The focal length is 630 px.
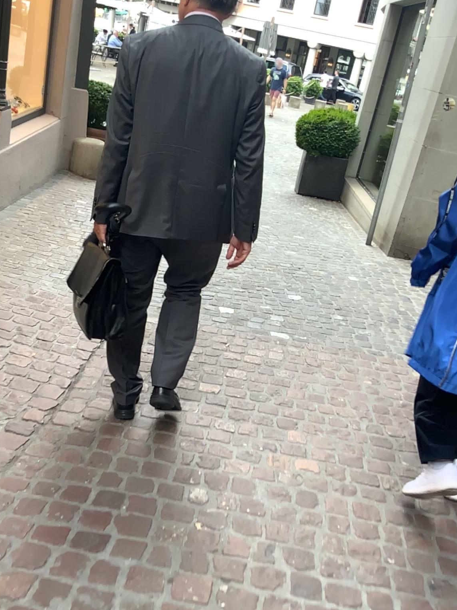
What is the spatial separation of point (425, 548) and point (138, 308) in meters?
1.25

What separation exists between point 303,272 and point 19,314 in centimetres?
234

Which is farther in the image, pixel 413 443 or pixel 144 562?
pixel 413 443

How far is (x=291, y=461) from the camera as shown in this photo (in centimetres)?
242

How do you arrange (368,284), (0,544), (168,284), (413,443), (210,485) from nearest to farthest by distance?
1. (0,544)
2. (210,485)
3. (168,284)
4. (413,443)
5. (368,284)

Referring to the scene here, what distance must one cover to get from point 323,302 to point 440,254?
227 centimetres

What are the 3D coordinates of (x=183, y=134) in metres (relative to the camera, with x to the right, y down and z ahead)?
(-0.14, -0.54, 2.05)

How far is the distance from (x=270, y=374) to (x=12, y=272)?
5.58 ft

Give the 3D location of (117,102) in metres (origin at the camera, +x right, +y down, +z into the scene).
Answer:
(-0.36, -0.66, 2.09)

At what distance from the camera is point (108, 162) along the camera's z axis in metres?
2.12

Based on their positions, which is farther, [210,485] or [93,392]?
[93,392]

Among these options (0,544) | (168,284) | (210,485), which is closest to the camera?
(0,544)

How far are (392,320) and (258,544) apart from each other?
2646 millimetres

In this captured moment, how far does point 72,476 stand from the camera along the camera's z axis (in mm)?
2115

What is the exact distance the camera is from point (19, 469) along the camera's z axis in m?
2.09

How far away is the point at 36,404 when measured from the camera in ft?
8.21

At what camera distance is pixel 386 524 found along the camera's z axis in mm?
2128

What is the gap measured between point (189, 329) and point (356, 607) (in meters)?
1.11

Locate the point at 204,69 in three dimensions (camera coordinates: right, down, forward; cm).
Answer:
(-7, -74, 200)

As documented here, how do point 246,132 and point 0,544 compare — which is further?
point 246,132

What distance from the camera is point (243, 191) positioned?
2.16 metres

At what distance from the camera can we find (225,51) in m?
2.07

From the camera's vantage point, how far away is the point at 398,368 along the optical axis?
11.6ft
